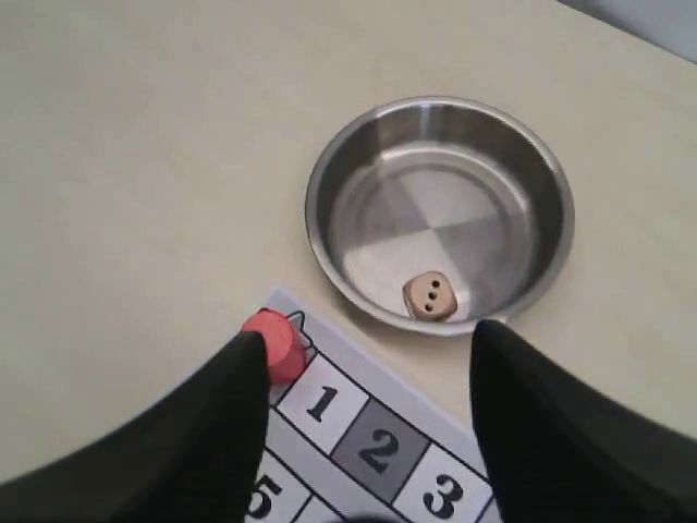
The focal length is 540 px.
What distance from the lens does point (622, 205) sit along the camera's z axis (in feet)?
1.315

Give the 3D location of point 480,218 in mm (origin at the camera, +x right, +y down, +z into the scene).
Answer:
(99, -16, 401)

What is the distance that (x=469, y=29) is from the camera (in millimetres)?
483

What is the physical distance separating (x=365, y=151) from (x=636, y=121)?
0.720ft

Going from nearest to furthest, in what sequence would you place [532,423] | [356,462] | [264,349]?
1. [532,423]
2. [264,349]
3. [356,462]

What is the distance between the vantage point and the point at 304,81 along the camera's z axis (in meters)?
0.471

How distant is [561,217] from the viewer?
1.163 ft

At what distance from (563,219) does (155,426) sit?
325mm

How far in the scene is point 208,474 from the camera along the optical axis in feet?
0.258

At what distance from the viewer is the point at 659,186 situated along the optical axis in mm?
406

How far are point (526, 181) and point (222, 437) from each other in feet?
1.139

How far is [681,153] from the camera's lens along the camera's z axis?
41.6 centimetres

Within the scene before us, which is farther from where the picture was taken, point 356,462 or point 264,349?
point 356,462

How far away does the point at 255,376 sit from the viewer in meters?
0.106

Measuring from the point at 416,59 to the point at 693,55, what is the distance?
0.756 ft

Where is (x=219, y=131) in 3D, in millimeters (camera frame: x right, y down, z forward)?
(-108, -92, 454)

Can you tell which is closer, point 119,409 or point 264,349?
point 264,349

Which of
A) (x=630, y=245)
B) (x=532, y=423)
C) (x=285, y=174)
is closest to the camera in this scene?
(x=532, y=423)

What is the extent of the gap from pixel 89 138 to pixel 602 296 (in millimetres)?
422

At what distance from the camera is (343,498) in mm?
329

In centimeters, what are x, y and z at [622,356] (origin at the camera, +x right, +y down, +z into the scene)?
(18.0, 7.6, 35.5)

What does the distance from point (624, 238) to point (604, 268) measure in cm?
2.9

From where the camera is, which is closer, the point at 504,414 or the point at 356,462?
the point at 504,414
